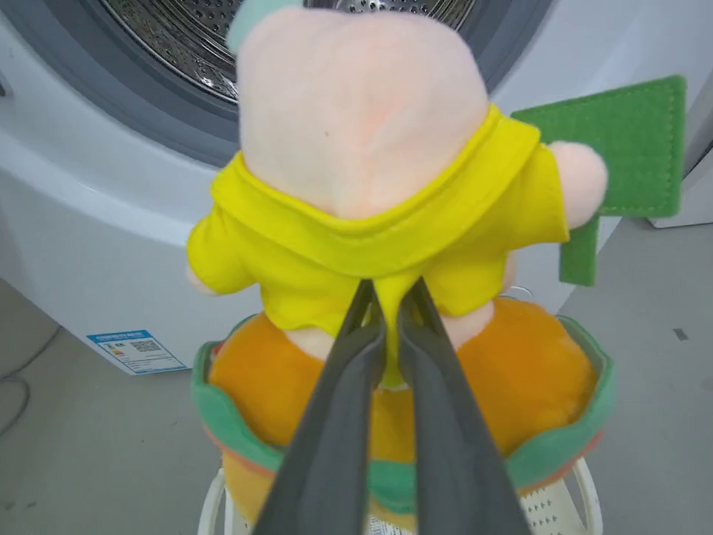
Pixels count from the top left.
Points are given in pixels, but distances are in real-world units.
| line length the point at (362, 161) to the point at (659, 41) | 27.7cm |
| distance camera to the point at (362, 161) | 8.6cm |
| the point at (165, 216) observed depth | 33.4cm |
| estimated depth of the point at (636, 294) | 57.9cm |
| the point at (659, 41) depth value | 21.8cm |
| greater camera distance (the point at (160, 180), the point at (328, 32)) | The point at (160, 180) |
